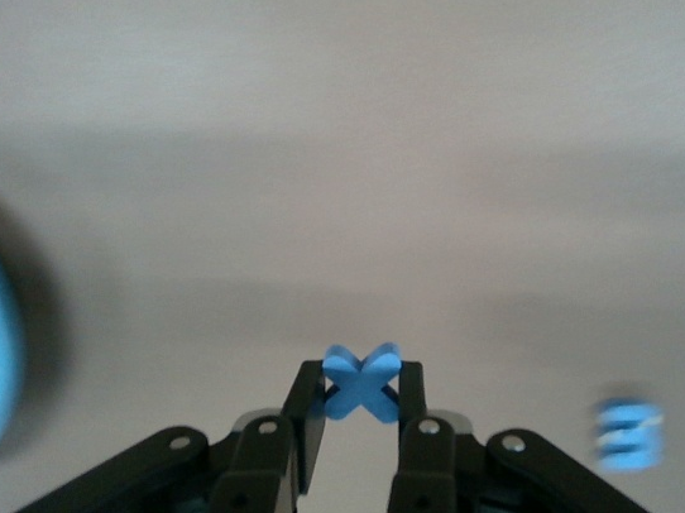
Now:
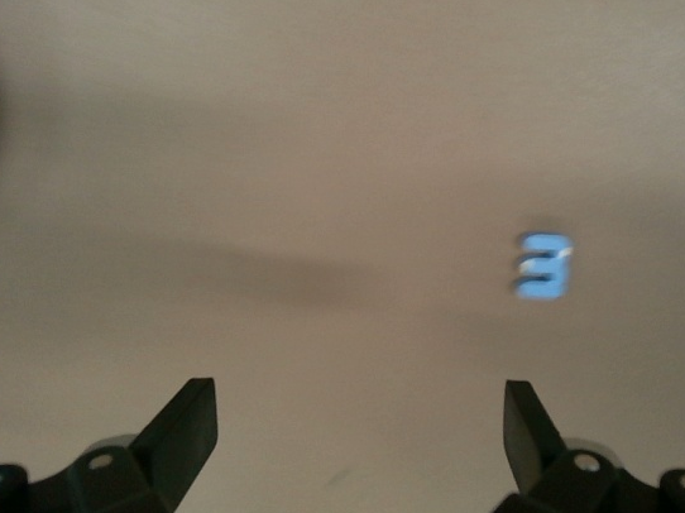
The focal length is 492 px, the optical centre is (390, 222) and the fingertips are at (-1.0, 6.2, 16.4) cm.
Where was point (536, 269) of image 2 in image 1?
[620, 441]
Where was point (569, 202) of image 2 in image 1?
[651, 368]
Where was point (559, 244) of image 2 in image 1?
[645, 413]
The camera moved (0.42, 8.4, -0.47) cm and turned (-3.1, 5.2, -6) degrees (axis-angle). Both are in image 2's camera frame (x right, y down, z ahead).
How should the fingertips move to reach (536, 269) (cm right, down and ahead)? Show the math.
Same point in image 1: (620, 441)
Lens distortion: small
With the camera's turn undone = (620, 441) rotated by (3.1, -5.2, 6) degrees = (542, 422)
Shift in y = 422 - 269 = 153 px
Pixels from centre = 422 - 222 = 200 px
Depth = (focal length * move down - pixels from centre * move ahead) / shift = (492 * 8.4 - 200 * (-0.47)) / 153 = (4132.8 - (-94)) / 153 = 4226.8 / 153 = 27.6 cm
Right of the camera = (x - centre x) * depth / focal length = (536 - 390) * 27.6 / 492 = 8.2 cm
Down from the camera = (y - centre y) * depth / focal length = (269 - 222) * 27.6 / 492 = 2.6 cm
From the fingertips = (right, down, depth) - fingertips = (8.2, 2.6, 27.6) - (-1.0, 6.2, 16.4) = (9.2, -3.6, 11.2) cm
Between the fingers? no
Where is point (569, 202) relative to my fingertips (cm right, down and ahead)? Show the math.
Same point in image 1: (651, 368)
Lens distortion: small
With the camera's turn undone = (651, 368) rotated by (3.1, -5.2, 6) degrees = (579, 357)
Shift in y = 357 - 202 = 155 px
Pixels from centre = 357 - 222 = 135 px
Depth = (focal length * move down - pixels from centre * move ahead) / shift = (492 * 8.4 - 135 * (-0.47)) / 155 = (4132.8 - (-63.45)) / 155 = 4196.25 / 155 = 27.1 cm
Right of the camera = (x - centre x) * depth / focal length = (569 - 390) * 27.1 / 492 = 9.9 cm
Down from the camera = (y - centre y) * depth / focal length = (202 - 222) * 27.1 / 492 = -1.1 cm
From the fingertips = (right, down, depth) - fingertips = (9.9, -1.1, 27.1) - (-1.0, 6.2, 16.4) = (10.9, -7.3, 10.7) cm
Between the fingers? no
